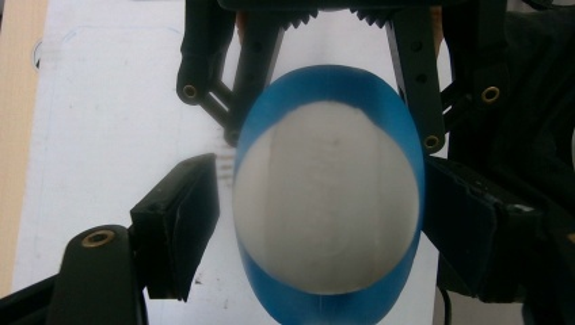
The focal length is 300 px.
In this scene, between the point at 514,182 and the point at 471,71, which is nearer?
the point at 471,71

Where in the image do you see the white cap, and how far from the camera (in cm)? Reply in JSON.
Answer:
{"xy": [326, 203], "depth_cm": 4.7}

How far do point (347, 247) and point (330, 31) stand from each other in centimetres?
32.7

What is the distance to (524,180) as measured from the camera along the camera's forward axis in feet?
1.278

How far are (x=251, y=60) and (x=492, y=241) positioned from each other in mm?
80

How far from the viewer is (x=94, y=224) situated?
0.358 m

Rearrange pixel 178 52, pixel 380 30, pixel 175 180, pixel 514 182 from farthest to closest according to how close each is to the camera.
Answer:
pixel 514 182
pixel 178 52
pixel 380 30
pixel 175 180

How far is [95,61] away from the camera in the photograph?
1.205 feet

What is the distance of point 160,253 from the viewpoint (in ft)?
0.275

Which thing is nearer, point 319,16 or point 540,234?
point 540,234

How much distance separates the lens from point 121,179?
14.01 inches

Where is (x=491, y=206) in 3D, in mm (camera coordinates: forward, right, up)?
(76, 53, -11)

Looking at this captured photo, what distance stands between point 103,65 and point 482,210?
425 millimetres

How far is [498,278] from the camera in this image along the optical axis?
0.257 feet

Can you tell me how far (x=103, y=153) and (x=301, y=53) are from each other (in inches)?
10.59

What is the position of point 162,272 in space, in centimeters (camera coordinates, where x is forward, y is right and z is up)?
(8.6, -3.7, -3.2)

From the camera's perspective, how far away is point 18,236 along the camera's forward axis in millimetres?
374

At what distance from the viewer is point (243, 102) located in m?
0.087
